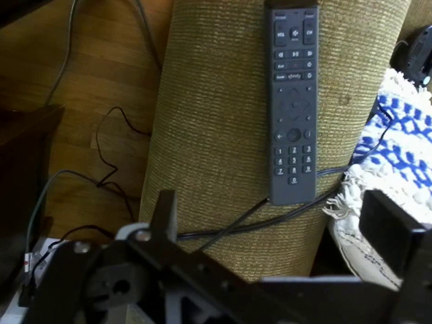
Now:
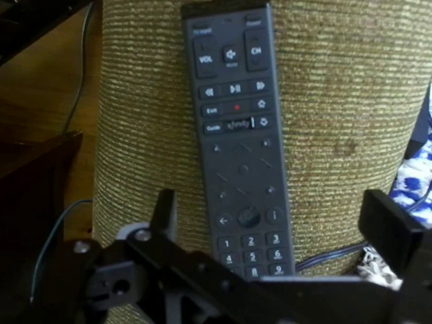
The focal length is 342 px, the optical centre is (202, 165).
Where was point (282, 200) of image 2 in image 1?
[314, 125]
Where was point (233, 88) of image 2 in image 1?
[294, 54]
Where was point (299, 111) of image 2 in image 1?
[323, 73]
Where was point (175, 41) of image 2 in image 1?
[253, 22]
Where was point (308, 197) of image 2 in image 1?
[321, 130]
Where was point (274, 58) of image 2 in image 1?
[317, 38]
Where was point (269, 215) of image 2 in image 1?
[306, 134]
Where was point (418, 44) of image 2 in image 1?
[386, 39]
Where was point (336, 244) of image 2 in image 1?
[331, 165]
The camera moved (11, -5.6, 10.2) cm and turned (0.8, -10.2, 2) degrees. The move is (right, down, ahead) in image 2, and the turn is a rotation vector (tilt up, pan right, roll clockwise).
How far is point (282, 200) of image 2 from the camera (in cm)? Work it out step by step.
In image 1: (314, 125)
Lens distortion: small
With the camera's turn undone = (314, 125) rotated by (-0.8, 10.2, -2) degrees = (385, 122)
Shift in x = 385 - 282 = 103 px
Pixels from centre = 385 - 202 = 183 px
Depth = (focal length * move right - pixels from centre * move ahead) / shift = (342 * 11 - 183 * 10.2) / 103 = (3762 - 1866.6) / 103 = 1895.4 / 103 = 18.4 cm
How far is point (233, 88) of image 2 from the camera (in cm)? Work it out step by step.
In image 1: (294, 54)
Lens distortion: small
With the camera's turn undone = (294, 54) rotated by (-0.8, 10.2, -2) degrees = (358, 48)
Shift in x = 358 - 233 = 125 px
Pixels from centre = 358 - 202 = 156 px
Depth = (focal length * move right - pixels from centre * move ahead) / shift = (342 * 11 - 156 * 10.2) / 125 = (3762 - 1591.2) / 125 = 2170.8 / 125 = 17.4 cm
